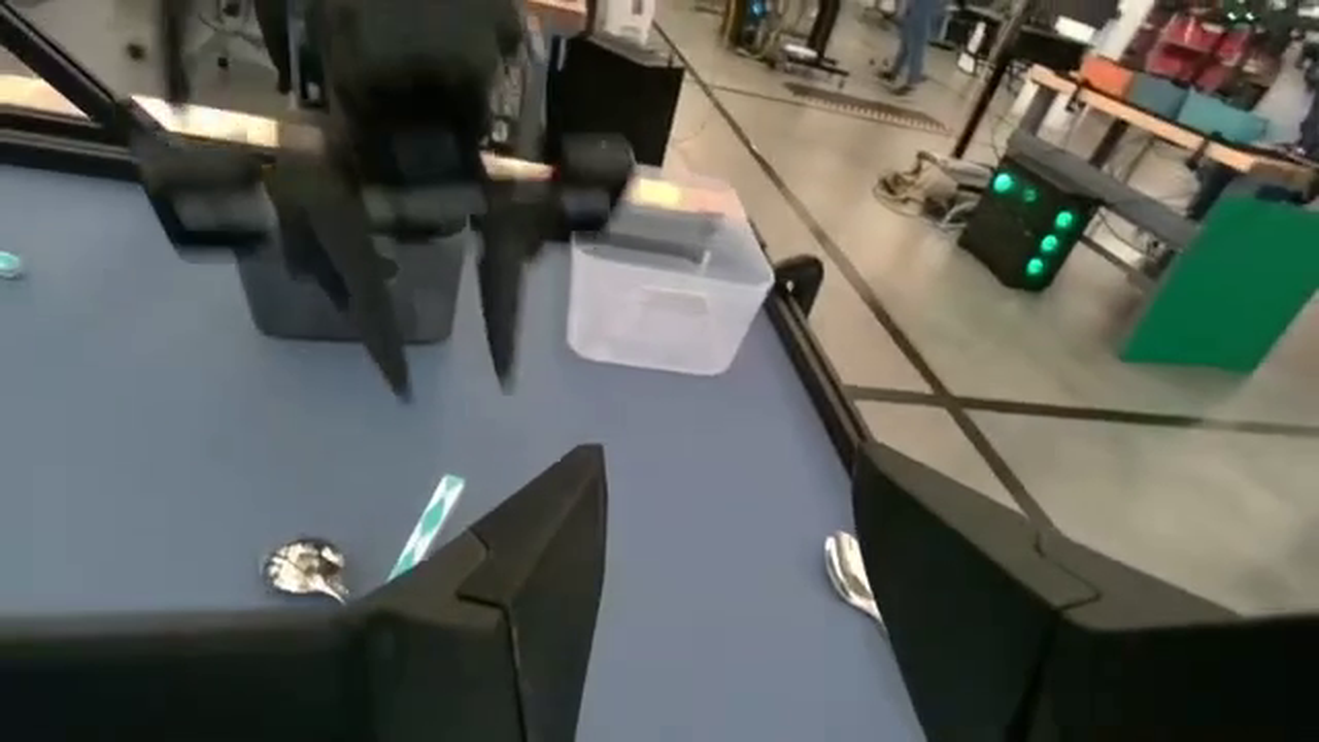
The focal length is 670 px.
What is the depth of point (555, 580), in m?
0.07
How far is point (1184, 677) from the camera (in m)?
0.05
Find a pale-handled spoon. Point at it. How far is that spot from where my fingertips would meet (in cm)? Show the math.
Where the fingertips would meet: pixel (722, 487), depth ≈ 10.9 cm
Pale-handled spoon: pixel (303, 565), depth ≈ 30.5 cm
Forward = object depth - fingertip depth = 30.5 - 10.9 = 19.6 cm
Right of the fingertips ≈ -17.2 cm
Down from the fingertips ≈ 6.9 cm
Total distance = sqrt(forward^2 + right^2 + down^2) = sqrt(19.6^2 + (-17.2)^2 + 6.9^2) = 27.0 cm
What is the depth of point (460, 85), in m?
0.24
